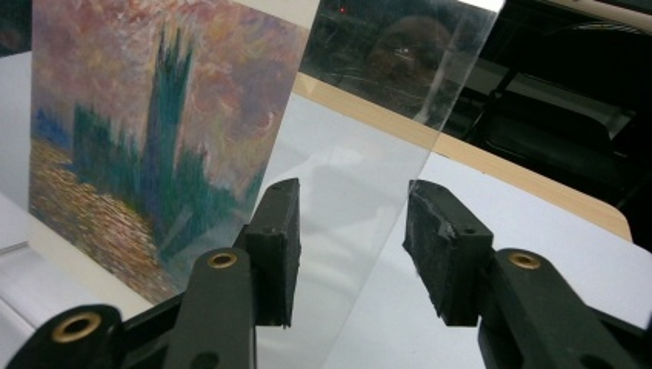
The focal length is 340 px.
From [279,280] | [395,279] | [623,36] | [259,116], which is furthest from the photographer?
[623,36]

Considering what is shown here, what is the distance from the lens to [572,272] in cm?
33.3

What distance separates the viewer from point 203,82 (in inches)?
5.69

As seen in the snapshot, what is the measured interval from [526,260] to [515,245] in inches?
12.76

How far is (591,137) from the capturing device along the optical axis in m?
1.034

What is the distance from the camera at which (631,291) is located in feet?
1.078

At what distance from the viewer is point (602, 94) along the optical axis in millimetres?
850

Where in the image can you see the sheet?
(362, 116)

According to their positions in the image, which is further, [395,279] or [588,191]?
[588,191]

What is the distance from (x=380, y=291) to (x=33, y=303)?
0.841 ft

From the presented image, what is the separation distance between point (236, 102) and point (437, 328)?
23.4cm

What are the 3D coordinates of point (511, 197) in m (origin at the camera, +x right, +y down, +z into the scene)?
(0.224, 0.016, 0.401)

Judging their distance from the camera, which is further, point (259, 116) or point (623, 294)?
point (623, 294)

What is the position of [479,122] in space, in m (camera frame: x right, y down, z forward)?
(0.481, -0.194, 1.043)

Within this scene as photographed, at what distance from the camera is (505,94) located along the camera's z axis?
1.134 m

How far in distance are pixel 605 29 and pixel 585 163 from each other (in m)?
0.347

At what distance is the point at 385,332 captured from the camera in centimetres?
25.8

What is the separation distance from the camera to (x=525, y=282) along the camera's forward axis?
0.202 ft
